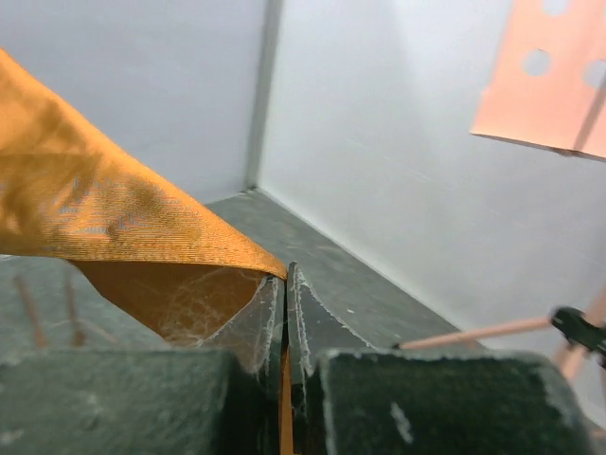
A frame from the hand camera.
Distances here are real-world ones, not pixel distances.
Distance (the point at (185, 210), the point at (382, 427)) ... 12 centimetres.
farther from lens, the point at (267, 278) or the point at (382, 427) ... The point at (267, 278).
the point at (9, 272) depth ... 71 centimetres.
